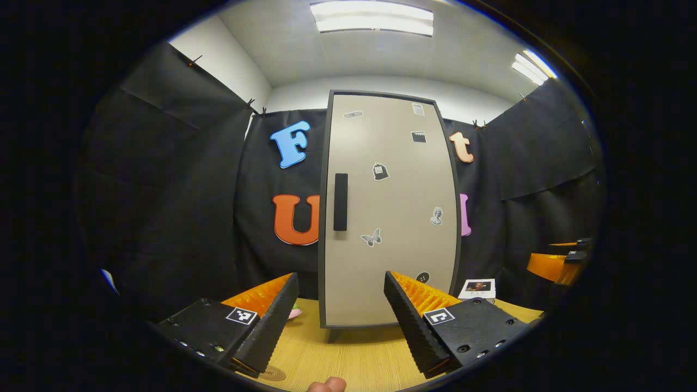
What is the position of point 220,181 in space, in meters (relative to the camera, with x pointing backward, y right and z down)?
(-0.776, -0.694, -0.101)

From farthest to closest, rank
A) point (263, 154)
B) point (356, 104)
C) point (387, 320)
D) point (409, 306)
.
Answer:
point (263, 154)
point (356, 104)
point (387, 320)
point (409, 306)

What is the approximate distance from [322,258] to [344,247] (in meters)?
0.062

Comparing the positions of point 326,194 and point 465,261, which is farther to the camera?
point 465,261

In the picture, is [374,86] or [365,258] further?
[374,86]

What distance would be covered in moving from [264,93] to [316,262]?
7.508 ft

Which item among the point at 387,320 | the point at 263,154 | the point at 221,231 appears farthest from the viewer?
the point at 263,154

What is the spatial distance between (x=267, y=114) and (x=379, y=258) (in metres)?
1.320

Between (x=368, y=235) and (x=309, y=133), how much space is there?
90.5 centimetres

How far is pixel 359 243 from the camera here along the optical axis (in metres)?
0.390

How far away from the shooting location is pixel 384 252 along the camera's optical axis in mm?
384

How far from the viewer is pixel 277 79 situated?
1724 mm

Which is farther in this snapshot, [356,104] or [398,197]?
[356,104]

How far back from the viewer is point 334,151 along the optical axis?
1.461 feet

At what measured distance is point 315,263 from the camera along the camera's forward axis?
0.799m

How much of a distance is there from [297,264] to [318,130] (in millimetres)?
920

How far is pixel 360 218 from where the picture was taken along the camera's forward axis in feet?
1.321

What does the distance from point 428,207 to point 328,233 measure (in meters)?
0.259

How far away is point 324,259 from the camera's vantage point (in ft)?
1.256

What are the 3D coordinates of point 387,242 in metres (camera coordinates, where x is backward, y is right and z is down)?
(-0.389, 0.096, 0.121)

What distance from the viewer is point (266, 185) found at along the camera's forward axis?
36.58 inches

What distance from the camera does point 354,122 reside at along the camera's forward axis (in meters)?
0.470

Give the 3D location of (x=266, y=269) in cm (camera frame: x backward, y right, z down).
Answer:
(-81.3, -44.2, 45.5)
